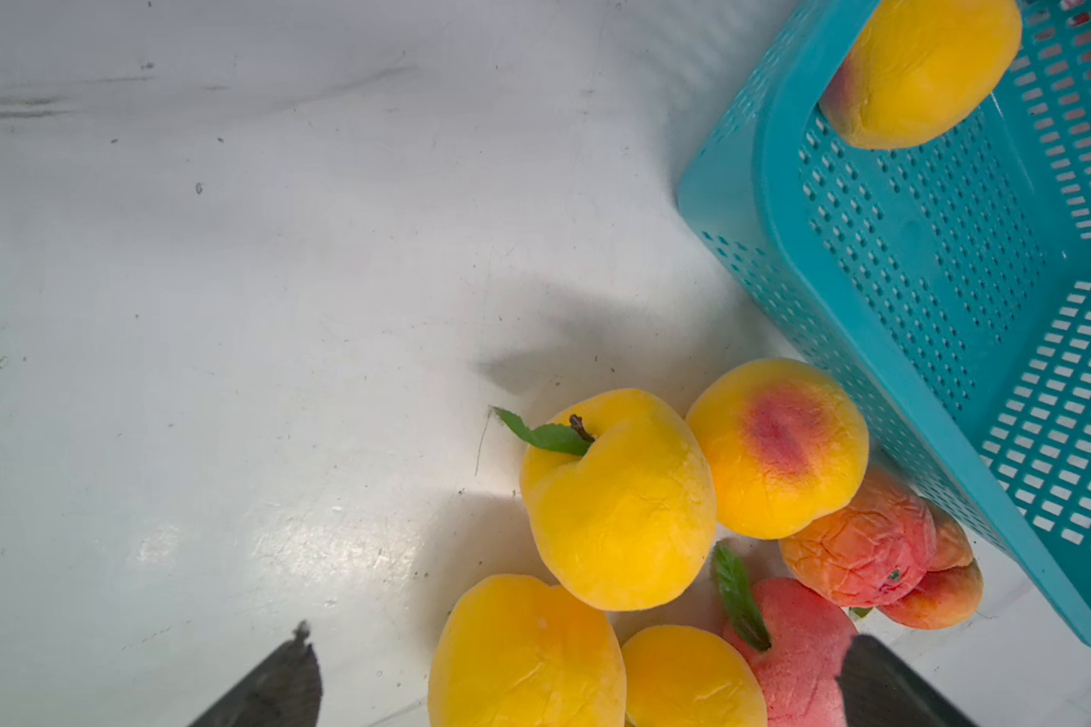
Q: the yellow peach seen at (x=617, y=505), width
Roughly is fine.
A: Roughly 0.07 metres
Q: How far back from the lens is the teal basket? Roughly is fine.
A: Roughly 0.36 metres
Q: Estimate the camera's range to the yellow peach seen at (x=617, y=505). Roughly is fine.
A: Roughly 0.17 metres
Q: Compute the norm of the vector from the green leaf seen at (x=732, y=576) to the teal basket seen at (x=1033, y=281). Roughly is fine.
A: Roughly 0.29 metres
